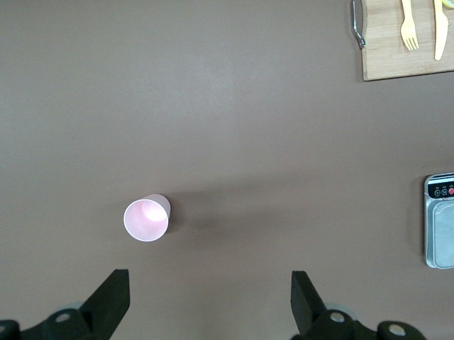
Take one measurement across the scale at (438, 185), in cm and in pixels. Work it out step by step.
Real span ≈ 19.7 cm
Opposite edges: (439, 174), (439, 268)
Span in pixels = 268 − 174 = 94 px
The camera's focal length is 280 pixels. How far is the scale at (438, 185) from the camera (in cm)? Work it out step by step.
Depth = focal length × real span / span in pixels = 280 × 19.7 / 94 = 58.7 cm
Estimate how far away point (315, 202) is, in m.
0.561
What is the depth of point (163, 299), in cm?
58.4
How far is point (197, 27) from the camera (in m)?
0.497
